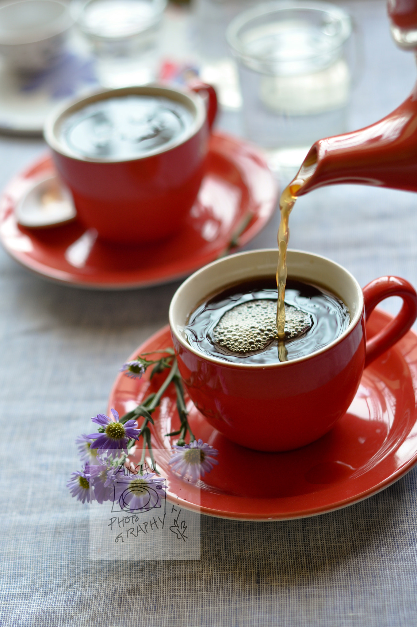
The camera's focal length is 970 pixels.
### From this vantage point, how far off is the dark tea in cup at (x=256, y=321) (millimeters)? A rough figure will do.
420 mm

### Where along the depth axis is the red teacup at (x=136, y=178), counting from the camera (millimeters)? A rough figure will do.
518 mm

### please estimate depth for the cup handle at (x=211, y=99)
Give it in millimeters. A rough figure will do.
578 mm

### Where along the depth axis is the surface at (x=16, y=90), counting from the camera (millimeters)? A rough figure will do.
752 mm

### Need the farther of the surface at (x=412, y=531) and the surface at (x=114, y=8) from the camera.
The surface at (x=114, y=8)

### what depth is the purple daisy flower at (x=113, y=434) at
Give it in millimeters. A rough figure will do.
392 mm

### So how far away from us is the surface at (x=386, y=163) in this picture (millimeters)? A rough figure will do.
378 mm

